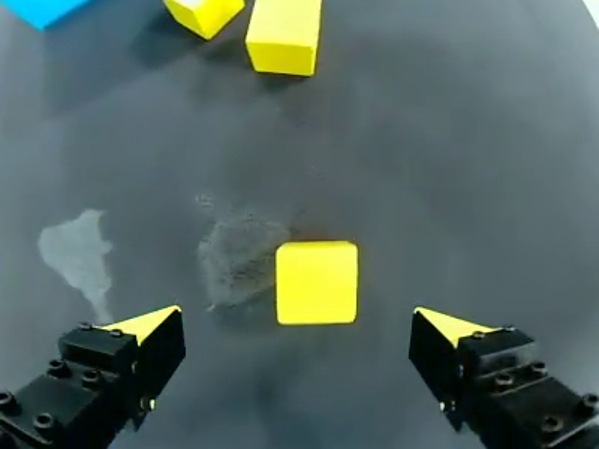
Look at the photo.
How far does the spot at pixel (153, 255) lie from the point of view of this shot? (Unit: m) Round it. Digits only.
0.15
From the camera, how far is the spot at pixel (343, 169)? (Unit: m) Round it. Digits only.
0.15
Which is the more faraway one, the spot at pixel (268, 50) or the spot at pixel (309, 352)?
spot at pixel (309, 352)
